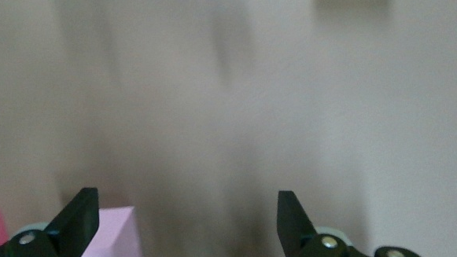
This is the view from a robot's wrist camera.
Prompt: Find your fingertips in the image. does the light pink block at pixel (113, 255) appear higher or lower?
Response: Lower.

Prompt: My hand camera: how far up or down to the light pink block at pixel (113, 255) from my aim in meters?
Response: Down 0.077 m.

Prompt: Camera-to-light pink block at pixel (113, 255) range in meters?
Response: Roughly 0.244 m.

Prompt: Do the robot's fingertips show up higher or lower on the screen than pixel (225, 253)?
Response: Higher.

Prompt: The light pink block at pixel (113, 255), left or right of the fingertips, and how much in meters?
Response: Left 0.066 m.

